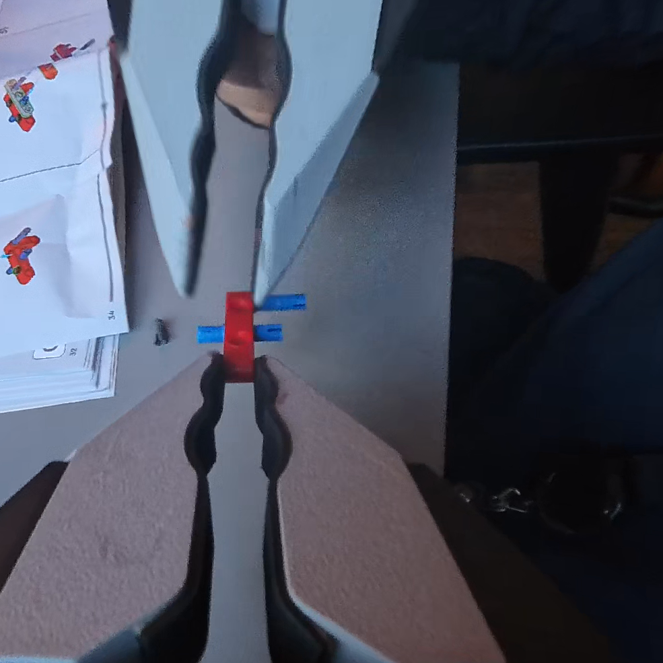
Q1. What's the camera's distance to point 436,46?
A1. 302 mm

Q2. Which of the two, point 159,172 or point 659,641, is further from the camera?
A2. Point 659,641

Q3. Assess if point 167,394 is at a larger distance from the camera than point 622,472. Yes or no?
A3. No

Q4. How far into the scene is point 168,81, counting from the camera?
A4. 148 mm

